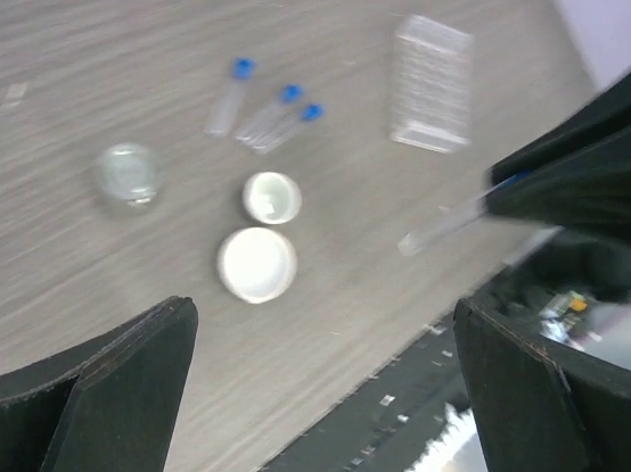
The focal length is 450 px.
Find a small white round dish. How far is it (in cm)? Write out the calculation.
Location: (256, 257)
Edges: (218, 265), (296, 265)
Size in the image = 296 − 218 = 78 px
Physical size ≈ 7.0 cm
Distance from the camera = focal length × physical size ÷ size in the image = 450 × 7.0 ÷ 78 = 40.4 cm
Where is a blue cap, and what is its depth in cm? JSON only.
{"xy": [292, 92], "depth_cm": 44.0}
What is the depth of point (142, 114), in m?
0.390
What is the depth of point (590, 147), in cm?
18.1
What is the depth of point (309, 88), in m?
0.459
